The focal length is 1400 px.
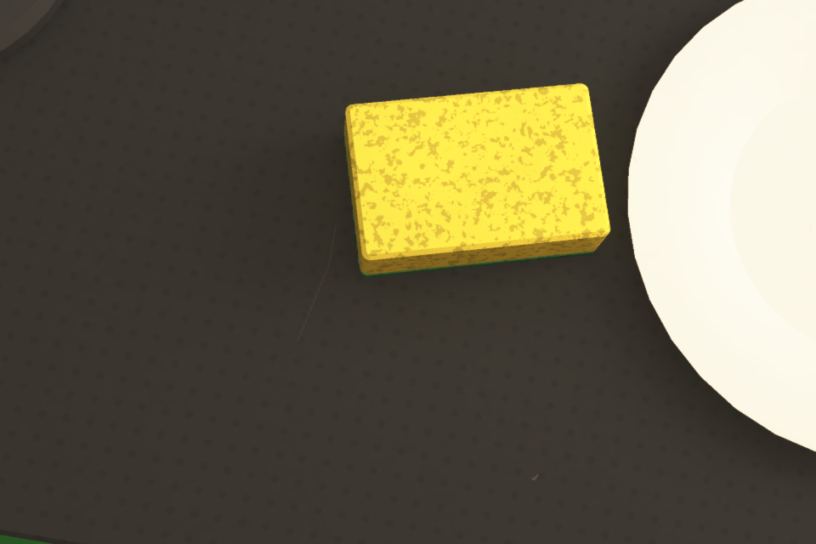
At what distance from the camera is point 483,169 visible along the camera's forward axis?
619mm

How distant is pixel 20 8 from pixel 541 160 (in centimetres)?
24.9

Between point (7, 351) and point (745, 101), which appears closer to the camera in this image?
point (7, 351)

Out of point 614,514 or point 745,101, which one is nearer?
point 614,514

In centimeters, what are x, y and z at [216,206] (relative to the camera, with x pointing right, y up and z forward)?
(-8.8, 3.0, 64.5)

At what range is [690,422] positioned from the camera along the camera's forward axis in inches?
25.06

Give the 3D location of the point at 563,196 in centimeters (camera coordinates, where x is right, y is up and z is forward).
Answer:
(6.9, 3.3, 61.8)

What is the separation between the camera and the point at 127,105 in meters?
0.65

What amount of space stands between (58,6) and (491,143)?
0.705 ft

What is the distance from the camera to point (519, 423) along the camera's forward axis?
63.1cm

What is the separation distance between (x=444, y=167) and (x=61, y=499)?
222mm

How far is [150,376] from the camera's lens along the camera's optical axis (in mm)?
625

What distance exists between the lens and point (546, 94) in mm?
629

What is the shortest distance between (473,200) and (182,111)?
146 millimetres

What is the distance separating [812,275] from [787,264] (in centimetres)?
1.2

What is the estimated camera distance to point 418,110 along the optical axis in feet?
2.04

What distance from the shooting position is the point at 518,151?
0.62 meters

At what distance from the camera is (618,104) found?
2.197 feet

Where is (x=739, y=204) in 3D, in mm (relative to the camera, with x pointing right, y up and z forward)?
(156, 32, 658)

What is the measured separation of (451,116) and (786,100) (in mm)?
170
